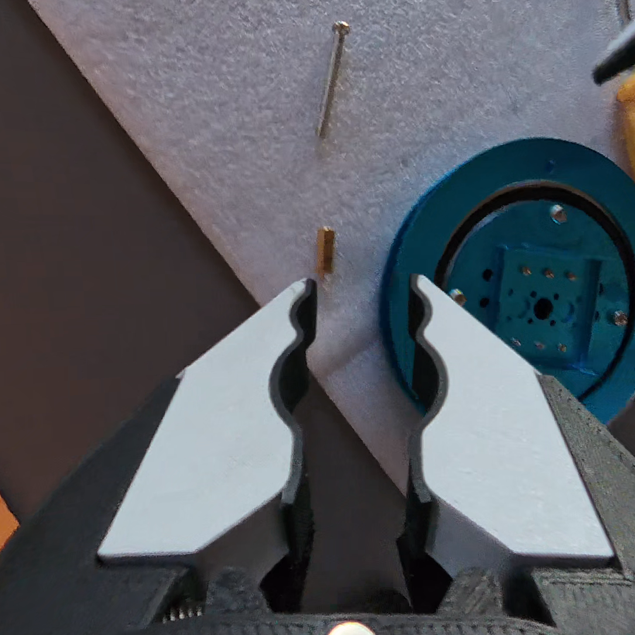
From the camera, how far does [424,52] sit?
0.569ft

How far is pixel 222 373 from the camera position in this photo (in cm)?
9.8

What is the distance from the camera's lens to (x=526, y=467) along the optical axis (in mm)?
72

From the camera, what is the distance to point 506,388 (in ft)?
0.287

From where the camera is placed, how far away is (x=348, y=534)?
18.3 centimetres

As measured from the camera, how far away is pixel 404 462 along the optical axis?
0.611 feet

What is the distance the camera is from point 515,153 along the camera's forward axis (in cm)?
16.5

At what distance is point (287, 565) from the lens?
177mm

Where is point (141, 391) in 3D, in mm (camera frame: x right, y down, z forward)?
(-56, 24, 160)

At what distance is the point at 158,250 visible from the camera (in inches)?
6.19
